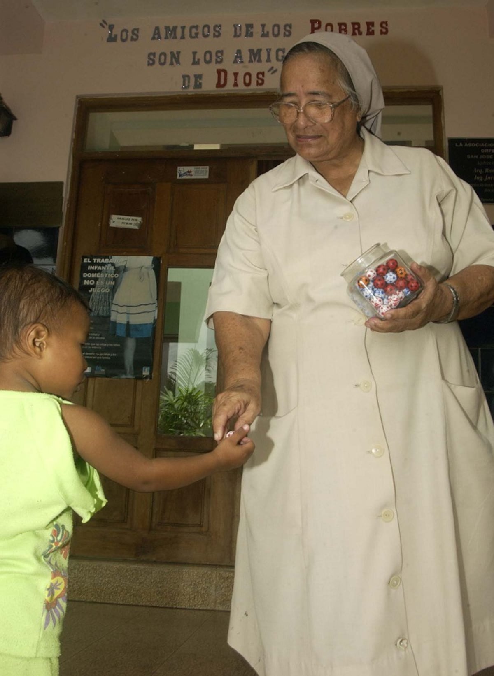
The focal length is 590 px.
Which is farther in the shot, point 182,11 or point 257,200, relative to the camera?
point 182,11

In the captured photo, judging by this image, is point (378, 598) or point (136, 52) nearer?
point (378, 598)

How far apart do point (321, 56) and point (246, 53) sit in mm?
2473

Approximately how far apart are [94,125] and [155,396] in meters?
1.76

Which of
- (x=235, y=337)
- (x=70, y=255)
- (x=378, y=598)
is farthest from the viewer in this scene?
(x=70, y=255)

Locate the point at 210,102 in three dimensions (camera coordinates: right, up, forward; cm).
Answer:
(-22, 143, 358)

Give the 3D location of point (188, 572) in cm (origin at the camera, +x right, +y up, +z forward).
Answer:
(-29, -117, 294)

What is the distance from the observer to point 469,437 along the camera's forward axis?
3.66 ft

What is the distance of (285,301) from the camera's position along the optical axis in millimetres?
1238

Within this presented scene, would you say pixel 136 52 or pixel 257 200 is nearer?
pixel 257 200

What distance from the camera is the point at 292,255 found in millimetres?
1229

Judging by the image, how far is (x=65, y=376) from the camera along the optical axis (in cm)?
112

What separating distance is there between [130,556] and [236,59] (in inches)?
115

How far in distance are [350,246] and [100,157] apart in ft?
9.02

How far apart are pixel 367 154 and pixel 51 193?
2643 mm

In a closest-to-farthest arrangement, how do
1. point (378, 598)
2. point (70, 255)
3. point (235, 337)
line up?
point (378, 598) < point (235, 337) < point (70, 255)

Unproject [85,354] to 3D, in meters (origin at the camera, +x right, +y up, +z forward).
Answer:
(-0.93, -0.09, 3.38)

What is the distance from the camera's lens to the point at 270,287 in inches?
50.5

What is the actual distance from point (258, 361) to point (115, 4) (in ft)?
10.7

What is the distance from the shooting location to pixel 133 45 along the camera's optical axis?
144 inches

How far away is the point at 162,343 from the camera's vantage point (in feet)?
11.0

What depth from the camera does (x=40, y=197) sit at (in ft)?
11.5

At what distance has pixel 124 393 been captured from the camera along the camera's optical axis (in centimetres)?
331
